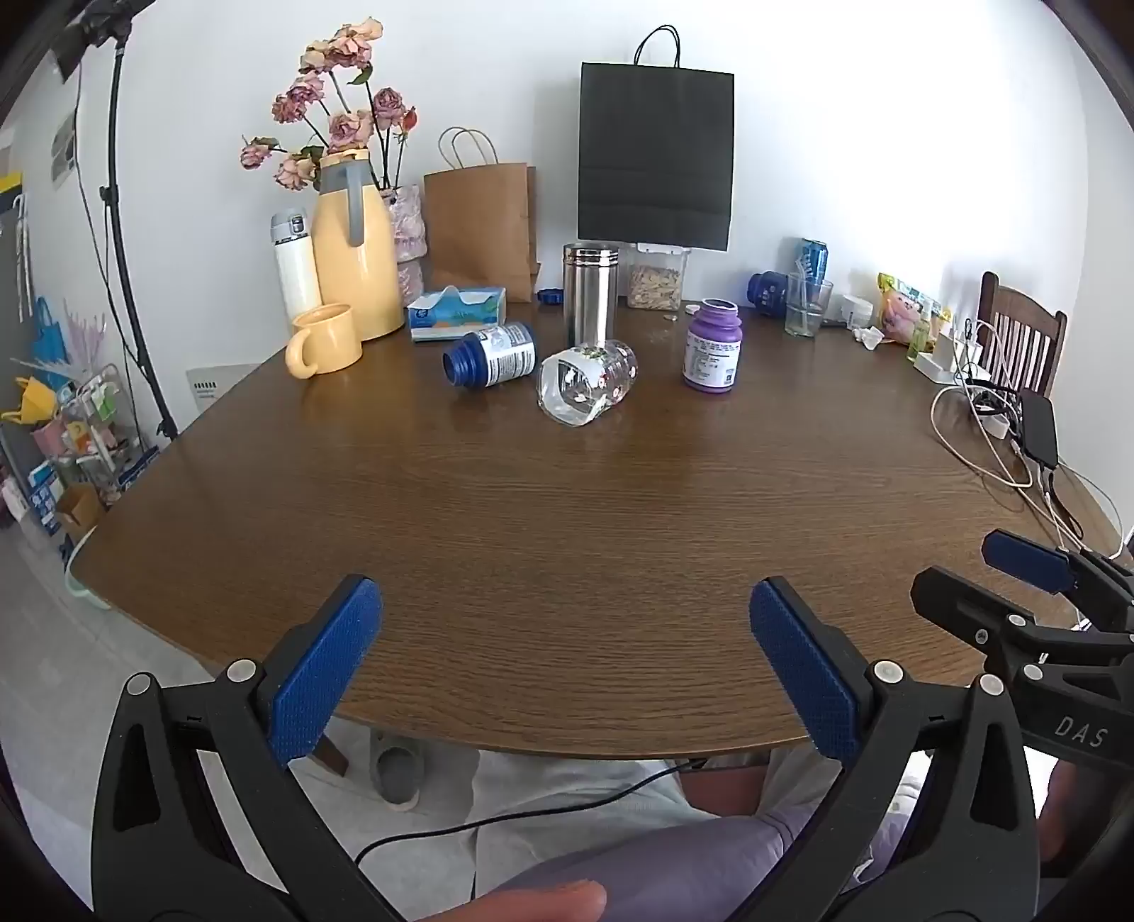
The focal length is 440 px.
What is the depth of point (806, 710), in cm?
6.8
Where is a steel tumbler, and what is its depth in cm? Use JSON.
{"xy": [589, 293], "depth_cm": 46.6}
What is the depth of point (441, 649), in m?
0.232
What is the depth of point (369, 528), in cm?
31.1
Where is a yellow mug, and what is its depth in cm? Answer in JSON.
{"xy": [323, 341], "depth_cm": 52.2}
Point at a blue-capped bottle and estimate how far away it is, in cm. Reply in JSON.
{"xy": [491, 353], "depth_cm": 45.9}
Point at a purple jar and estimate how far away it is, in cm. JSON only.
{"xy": [713, 346], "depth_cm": 45.4}
